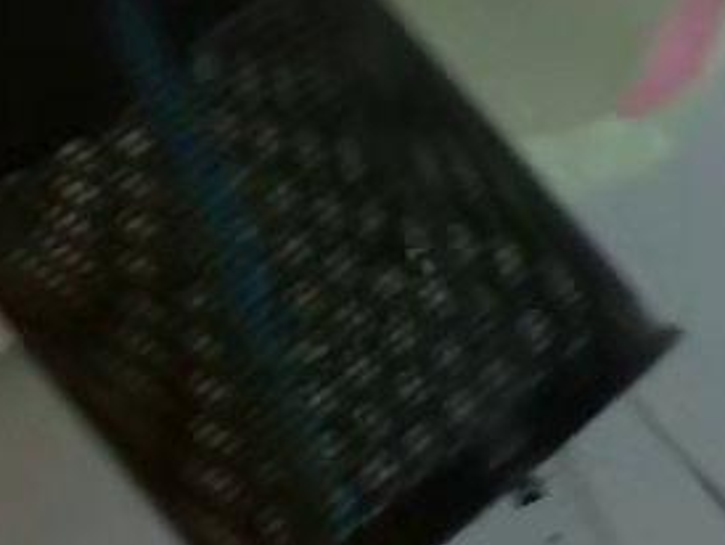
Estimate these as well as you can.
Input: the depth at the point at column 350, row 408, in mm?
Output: 213
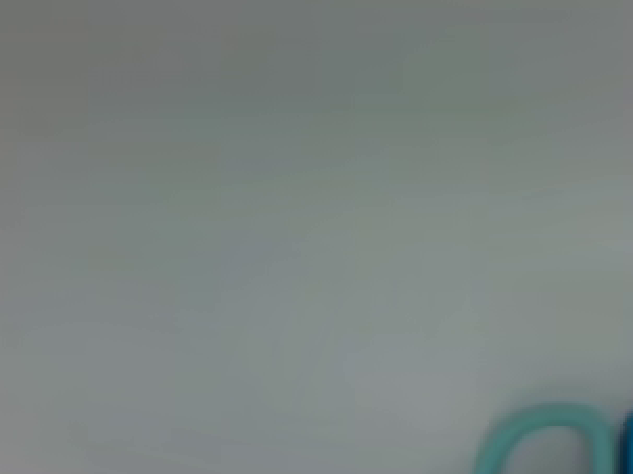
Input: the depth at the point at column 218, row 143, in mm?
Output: 255
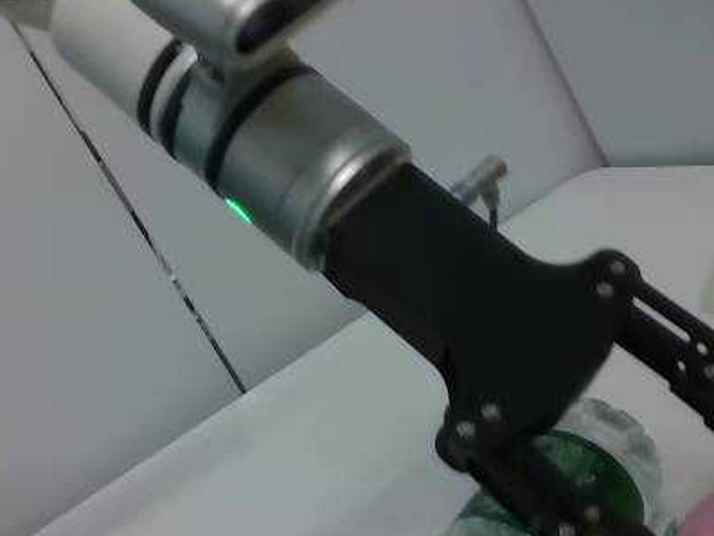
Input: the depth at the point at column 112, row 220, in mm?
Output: 843
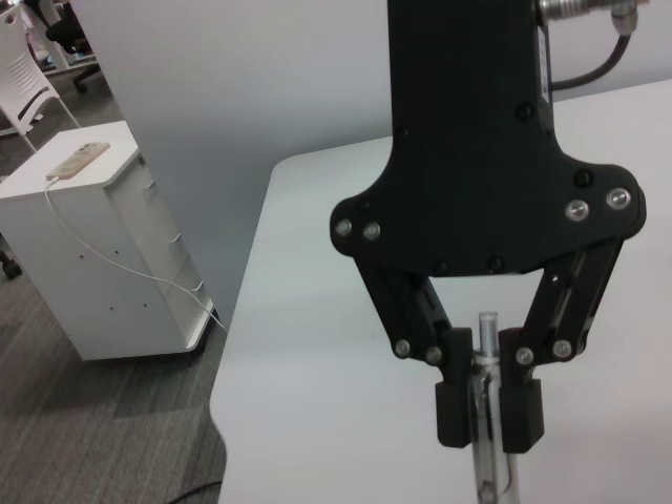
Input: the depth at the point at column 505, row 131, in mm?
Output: 181
